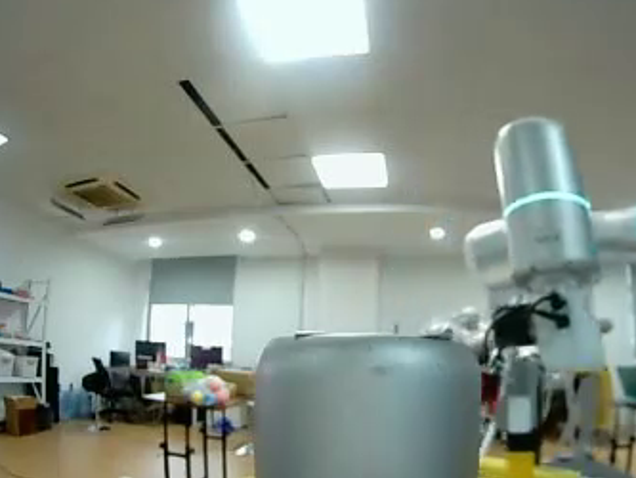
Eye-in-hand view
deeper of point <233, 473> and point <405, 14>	Point <233, 473>
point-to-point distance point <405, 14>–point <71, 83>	6.8ft
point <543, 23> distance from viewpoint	5.5ft
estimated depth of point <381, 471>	0.2ft
